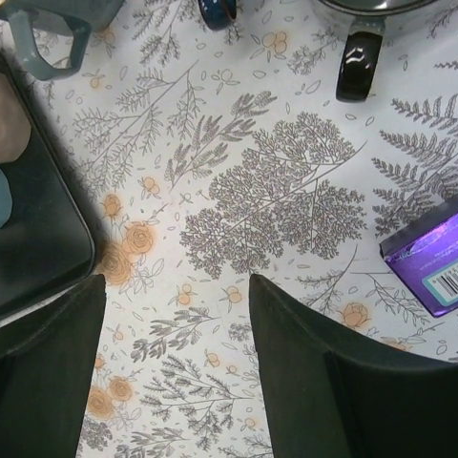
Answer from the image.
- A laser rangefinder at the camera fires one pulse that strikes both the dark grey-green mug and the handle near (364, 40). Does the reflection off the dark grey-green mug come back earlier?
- No.
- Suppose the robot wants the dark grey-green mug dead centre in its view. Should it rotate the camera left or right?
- Left.
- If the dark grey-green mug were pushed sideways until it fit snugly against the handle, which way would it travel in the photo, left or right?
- Right.
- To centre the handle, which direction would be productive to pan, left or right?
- Right.
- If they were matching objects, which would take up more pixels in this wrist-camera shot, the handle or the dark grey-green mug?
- The handle.
